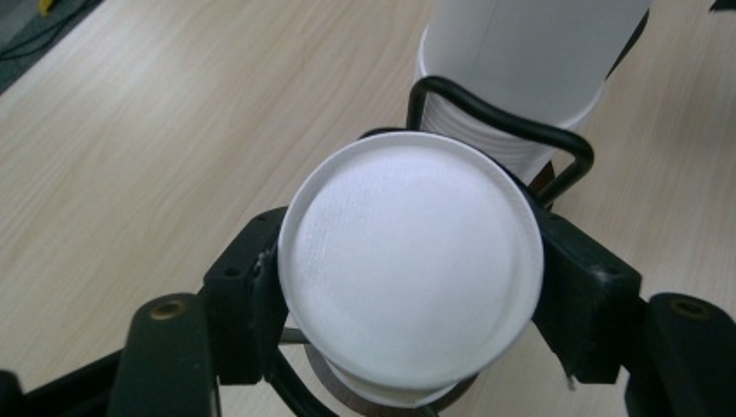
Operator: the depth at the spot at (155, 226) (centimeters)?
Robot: 25.1 centimeters
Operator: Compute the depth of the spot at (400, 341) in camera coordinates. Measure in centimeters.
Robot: 7.2 centimeters
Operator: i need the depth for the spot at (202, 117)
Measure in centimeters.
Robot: 28.0 centimeters
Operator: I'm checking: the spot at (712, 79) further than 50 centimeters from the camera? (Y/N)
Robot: N
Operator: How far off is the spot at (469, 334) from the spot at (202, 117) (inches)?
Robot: 10.6 inches
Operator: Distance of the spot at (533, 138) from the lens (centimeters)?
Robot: 12.0 centimeters
